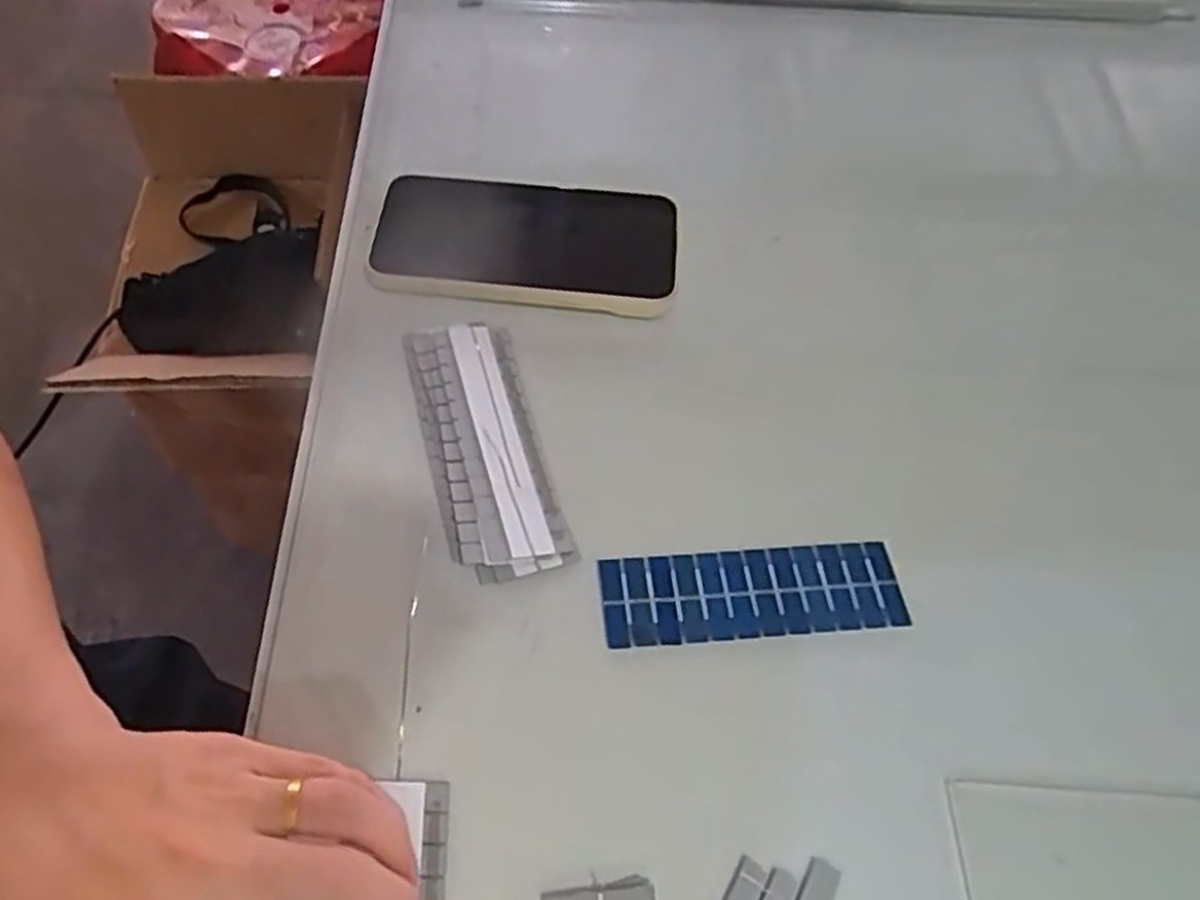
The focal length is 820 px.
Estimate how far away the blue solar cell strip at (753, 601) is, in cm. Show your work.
Opposite edges: (601, 607), (899, 583)
Actual size parallel to the image plane: about 12.6 cm
Size in pixels = sqrt((899 - 601)^2 + (607 - 583)^2) = 299 px
Distance = focal length * actual size / size in pixels = 820 * 12.6 / 299 = 34.6 cm
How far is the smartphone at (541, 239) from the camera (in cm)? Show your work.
Opposite edges: (376, 227), (676, 259)
Actual size parallel to the image plane: about 16.1 cm
Size in pixels = sqrt((676 - 376)^2 + (259 - 227)^2) = 302 px
Distance = focal length * actual size / size in pixels = 820 * 16.1 / 302 = 43.7 cm
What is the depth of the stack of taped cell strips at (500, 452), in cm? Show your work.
Opposite edges: (446, 327), (522, 577)
Actual size parallel to the image plane: about 12.0 cm
Size in pixels = sqrt((522 - 446)^2 + (577 - 327)^2) = 261 px
Distance = focal length * actual size / size in pixels = 820 * 12.0 / 261 = 37.7 cm
